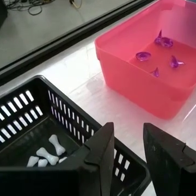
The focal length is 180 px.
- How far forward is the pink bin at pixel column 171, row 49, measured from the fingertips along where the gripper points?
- 217 millimeters
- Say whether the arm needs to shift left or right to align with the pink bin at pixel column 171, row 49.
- right
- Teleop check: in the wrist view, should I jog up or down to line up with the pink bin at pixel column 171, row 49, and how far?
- up: 33 millimeters
